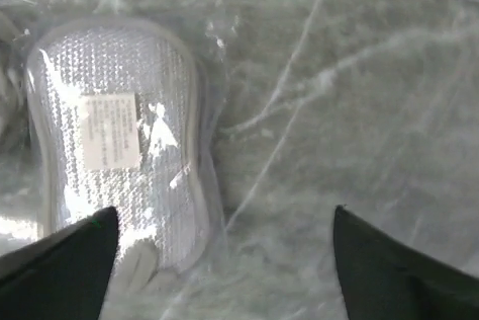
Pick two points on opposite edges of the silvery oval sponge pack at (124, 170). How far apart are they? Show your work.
Real size ≈ 15.3 cm
Endpoints: (109, 17), (137, 288)
Size in the image = sqrt((137 - 109)^2 + (288 - 17)^2) = 272 px
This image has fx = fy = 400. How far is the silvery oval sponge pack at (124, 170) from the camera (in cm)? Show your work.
Depth = focal length * real size / size in the image = 400 * 15.3 / 272 = 22.5 cm
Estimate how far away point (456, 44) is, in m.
0.285
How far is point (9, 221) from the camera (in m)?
0.274
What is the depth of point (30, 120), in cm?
23.7
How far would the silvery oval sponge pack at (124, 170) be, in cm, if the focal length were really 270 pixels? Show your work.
Depth = focal length * real size / size in the image = 270 * 15.3 / 272 = 15.2 cm
